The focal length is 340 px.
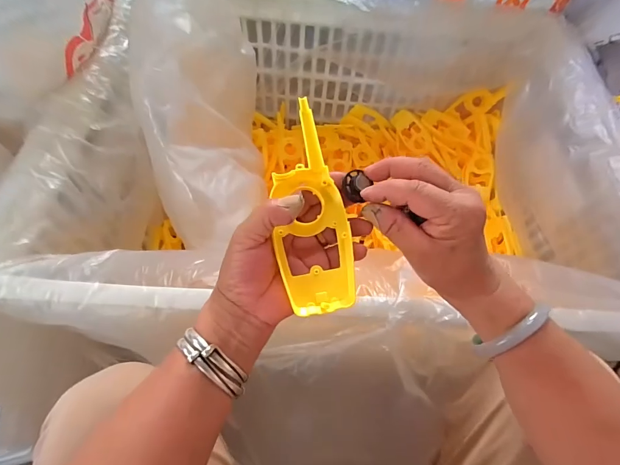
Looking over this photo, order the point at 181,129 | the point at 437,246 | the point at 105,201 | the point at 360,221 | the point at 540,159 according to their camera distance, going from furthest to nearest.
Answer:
the point at 540,159
the point at 105,201
the point at 181,129
the point at 360,221
the point at 437,246

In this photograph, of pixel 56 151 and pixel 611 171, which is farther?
pixel 611 171

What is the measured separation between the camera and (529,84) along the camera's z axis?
62.8 centimetres

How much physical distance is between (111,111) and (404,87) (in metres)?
0.61

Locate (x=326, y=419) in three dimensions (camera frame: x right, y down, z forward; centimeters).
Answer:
(1.7, 20.0, 36.1)

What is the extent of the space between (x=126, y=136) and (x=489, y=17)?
71.4 cm

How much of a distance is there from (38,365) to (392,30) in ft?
2.62

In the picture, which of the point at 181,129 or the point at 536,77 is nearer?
the point at 181,129

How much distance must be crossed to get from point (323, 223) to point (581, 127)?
0.51 metres

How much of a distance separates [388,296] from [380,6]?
56.1 centimetres

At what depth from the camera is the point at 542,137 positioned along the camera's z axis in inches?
23.78

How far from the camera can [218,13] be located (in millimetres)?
509

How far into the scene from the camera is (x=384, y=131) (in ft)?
2.86

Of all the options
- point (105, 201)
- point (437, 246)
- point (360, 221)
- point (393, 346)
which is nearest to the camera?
point (437, 246)

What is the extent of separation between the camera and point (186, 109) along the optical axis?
481 mm

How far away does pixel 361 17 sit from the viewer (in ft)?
2.14

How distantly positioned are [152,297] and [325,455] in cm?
25.3

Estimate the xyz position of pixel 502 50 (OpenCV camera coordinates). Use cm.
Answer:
(41.0, -38.7, 71.9)

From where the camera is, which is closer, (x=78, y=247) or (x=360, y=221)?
(x=360, y=221)

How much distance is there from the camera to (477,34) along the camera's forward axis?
0.69m

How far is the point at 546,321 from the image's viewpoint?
25.5cm

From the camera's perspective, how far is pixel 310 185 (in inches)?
10.69

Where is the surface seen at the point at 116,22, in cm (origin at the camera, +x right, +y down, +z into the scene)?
(-31.2, -33.8, 54.4)
